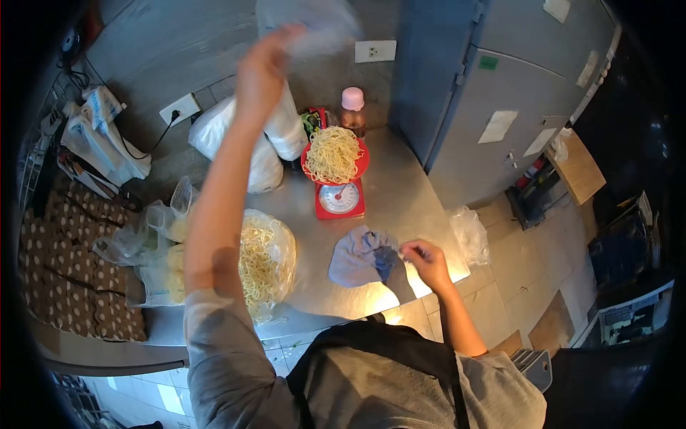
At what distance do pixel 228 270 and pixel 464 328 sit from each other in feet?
1.310

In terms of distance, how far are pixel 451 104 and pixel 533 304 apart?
1586 mm

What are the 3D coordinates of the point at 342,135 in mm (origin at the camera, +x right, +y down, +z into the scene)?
(-10, -184, 456)

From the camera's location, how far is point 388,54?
0.484m

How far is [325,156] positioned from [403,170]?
0.323 metres

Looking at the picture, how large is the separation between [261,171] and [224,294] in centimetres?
44.8

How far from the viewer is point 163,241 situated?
0.525 meters

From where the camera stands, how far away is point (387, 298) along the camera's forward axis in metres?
0.537

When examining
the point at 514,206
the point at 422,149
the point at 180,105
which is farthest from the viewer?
the point at 514,206

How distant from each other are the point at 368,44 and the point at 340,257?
592 millimetres

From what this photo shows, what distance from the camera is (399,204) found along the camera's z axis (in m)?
0.642

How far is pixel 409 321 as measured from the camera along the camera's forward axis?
126.8 centimetres

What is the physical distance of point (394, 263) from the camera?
1.842ft

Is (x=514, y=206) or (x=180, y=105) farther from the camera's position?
(x=514, y=206)

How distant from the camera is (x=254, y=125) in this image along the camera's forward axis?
20.8 cm

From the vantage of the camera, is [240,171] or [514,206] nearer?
[240,171]

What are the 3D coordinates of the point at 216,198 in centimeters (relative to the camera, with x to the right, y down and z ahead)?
(-14.6, -2.3, 21.4)

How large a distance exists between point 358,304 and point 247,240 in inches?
12.99

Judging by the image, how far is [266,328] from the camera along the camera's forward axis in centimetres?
50.2

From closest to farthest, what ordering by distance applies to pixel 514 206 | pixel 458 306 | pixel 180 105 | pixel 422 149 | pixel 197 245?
pixel 197 245 < pixel 458 306 < pixel 180 105 < pixel 422 149 < pixel 514 206

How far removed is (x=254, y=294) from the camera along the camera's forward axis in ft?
1.513

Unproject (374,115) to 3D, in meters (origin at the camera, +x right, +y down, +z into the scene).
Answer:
(0.098, -0.372, 0.714)

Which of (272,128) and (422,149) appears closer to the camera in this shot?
(272,128)
